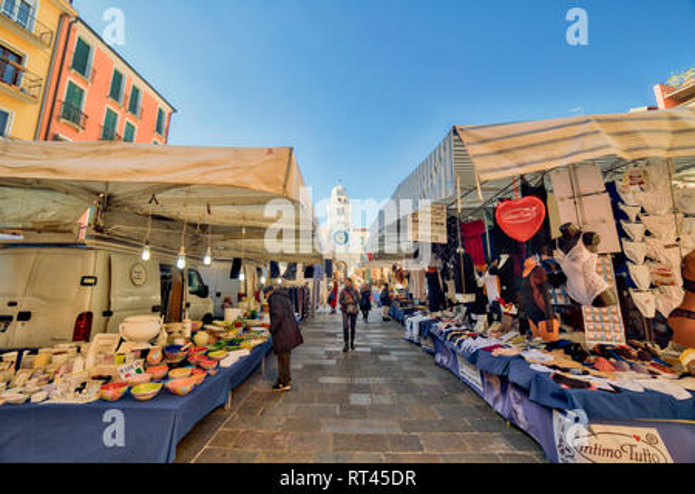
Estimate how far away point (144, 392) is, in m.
2.195
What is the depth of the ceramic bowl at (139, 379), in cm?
239.0
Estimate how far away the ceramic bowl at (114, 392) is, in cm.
210.9
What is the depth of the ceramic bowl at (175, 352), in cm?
306.5
